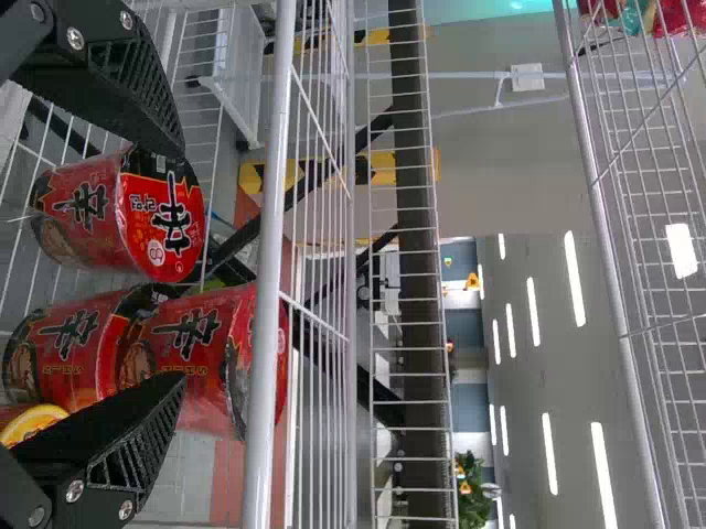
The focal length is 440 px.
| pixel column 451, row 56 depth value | 1.76 m |
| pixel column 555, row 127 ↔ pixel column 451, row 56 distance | 0.51 m |
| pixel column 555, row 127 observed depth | 1.60 m |
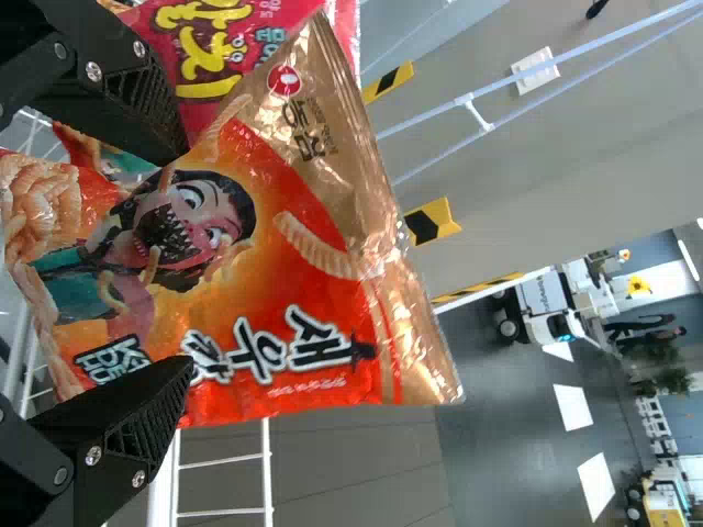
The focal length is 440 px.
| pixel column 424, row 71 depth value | 1.58 m |
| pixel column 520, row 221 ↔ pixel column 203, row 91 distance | 1.30 m |
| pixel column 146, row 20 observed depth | 0.24 m |
